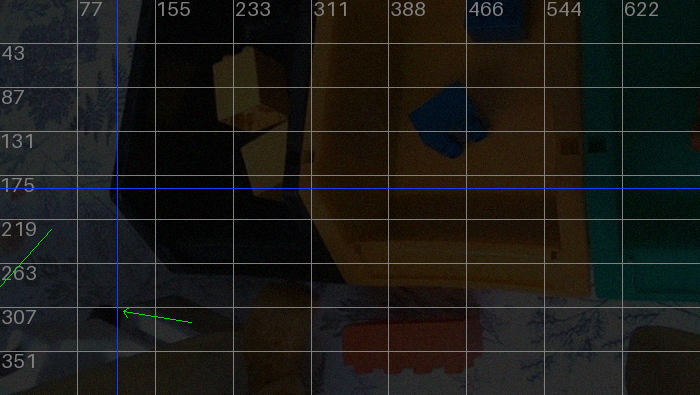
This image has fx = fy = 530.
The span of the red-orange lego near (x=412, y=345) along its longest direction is 70 mm.
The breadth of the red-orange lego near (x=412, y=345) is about 25 mm.
